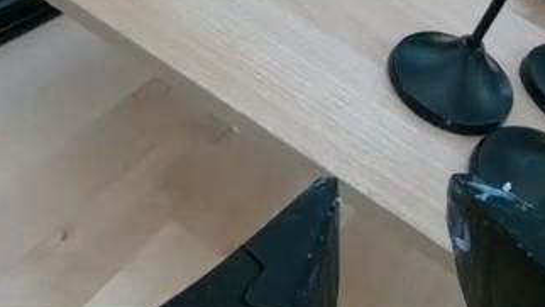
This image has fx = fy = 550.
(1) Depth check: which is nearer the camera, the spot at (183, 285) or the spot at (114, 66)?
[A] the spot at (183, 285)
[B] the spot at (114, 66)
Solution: A
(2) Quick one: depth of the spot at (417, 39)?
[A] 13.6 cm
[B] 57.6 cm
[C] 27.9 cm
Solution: C
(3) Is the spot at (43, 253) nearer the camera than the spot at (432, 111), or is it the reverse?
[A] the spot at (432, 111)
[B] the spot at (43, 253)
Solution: A
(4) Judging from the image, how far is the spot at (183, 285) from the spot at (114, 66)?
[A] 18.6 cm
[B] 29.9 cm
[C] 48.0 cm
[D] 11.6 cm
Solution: A
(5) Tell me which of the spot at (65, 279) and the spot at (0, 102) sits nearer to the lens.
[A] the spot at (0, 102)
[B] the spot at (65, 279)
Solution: B
